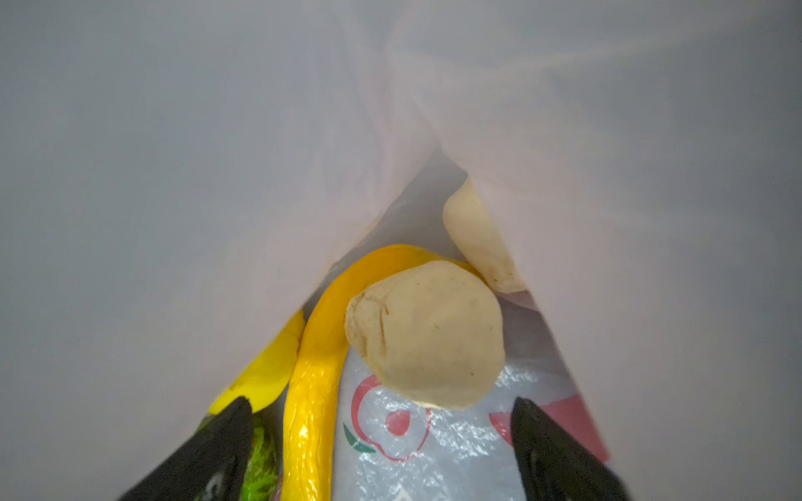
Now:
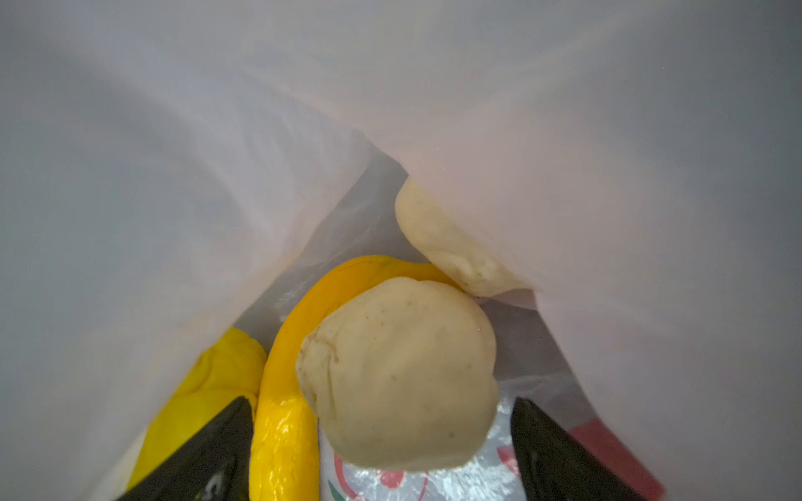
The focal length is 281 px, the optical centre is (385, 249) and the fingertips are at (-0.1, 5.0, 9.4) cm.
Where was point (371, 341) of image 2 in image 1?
[419, 300]
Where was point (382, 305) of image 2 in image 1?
[430, 277]
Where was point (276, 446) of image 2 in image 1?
[312, 382]
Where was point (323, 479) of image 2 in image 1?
[338, 423]
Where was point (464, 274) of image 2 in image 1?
[496, 271]
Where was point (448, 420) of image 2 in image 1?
[471, 362]
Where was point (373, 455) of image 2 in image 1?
[414, 378]
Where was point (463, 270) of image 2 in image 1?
[497, 268]
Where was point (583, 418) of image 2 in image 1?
[563, 394]
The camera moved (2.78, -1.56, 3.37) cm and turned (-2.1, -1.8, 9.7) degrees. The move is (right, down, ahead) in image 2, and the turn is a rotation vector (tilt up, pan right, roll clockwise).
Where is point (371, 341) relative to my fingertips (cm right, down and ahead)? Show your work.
In image 1: (419, 300)
Lens distortion: small
With the camera's turn undone = (419, 300) rotated by (2.1, 1.8, -9.7) degrees = (435, 283)
Shift in x = 435 - 371 = 64 px
Pixels from centre = 435 - 385 = 50 px
Depth = (focal length × move right - pixels from centre × move ahead) / shift = (281 × 2.78 - 50 × 3.37) / 64 = (781.18 - 168.5) / 64 = 612.68 / 64 = 9.6 cm
Right of the camera ≈ -0.5 cm
Down from the camera ≈ 2.9 cm
From the fingertips = (right, down, depth) - fingertips = (-0.5, 2.9, 9.6) - (-0.1, 5.0, 9.4) = (-0.4, -2.1, 0.2) cm
Would the fingertips close on that exact spot? no
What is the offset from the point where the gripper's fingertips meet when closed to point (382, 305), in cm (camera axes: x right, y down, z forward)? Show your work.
In image 1: (430, 277)
Lens distortion: small
With the camera's turn undone = (430, 277) rotated by (2.1, 1.8, -9.7) degrees = (442, 258)
Shift in x = 442 - 382 = 60 px
Pixels from centre = 442 - 385 = 57 px
Depth = (focal length × move right - pixels from centre × move ahead) / shift = (281 × 2.78 - 57 × 3.37) / 60 = (781.18 - 192.09) / 60 = 589.09 / 60 = 9.8 cm
Right of the camera ≈ -0.1 cm
Down from the camera ≈ 1.8 cm
From the fingertips = (right, down, depth) - fingertips = (-0.1, 1.8, 9.8) - (-0.1, 5.0, 9.4) = (0.0, -3.2, 0.4) cm
Would the fingertips close on that exact spot? no
